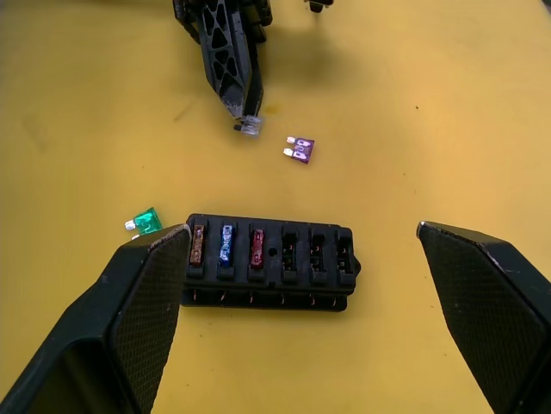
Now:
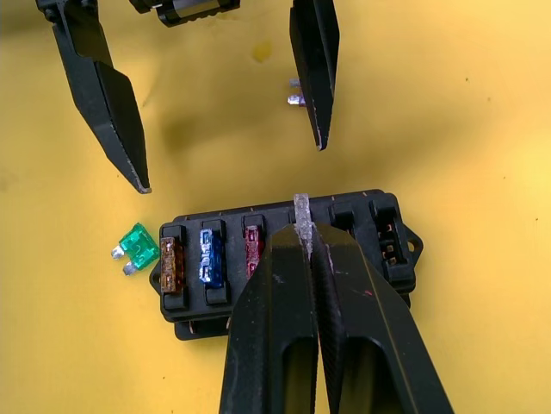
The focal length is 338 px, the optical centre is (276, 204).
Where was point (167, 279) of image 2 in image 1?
[195, 253]
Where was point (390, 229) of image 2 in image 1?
[344, 252]
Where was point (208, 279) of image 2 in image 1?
[226, 259]
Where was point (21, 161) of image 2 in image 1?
[58, 137]
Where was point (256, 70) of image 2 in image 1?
[265, 120]
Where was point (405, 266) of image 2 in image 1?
[351, 275]
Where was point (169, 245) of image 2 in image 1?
[199, 230]
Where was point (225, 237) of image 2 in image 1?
[237, 234]
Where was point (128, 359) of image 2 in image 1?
hidden
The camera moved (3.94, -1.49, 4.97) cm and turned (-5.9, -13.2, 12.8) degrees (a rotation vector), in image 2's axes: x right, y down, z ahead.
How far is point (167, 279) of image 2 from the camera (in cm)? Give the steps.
Same point in image 1: (195, 253)
Lens distortion: small
With the camera's turn undone = (195, 253) rotated by (5.9, 13.2, -12.8) degrees = (283, 225)
Disparity in x = 283 − 167 = 116 px
Pixels from centre = 283 − 276 = 7 px
Depth = (focal length × move right − pixels from centre × move ahead) / disparity = (338 × 3.94 − 7 × 4.97) / 116 = (1331.72 − 34.79) / 116 = 1296.93 / 116 = 11.2 cm
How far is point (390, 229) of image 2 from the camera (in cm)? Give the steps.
Same point in image 1: (344, 252)
Lens distortion: small
With the camera's turn undone = (344, 252) rotated by (5.9, 13.2, -12.8) degrees = (435, 193)
Disparity in x = 435 − 390 = 45 px
Pixels from centre = 435 − 276 = 159 px
Depth = (focal length × move right − pixels from centre × move ahead) / disparity = (338 × 3.94 − 159 × 4.97) / 45 = (1331.72 − 790.23) / 45 = 541.49 / 45 = 12.0 cm
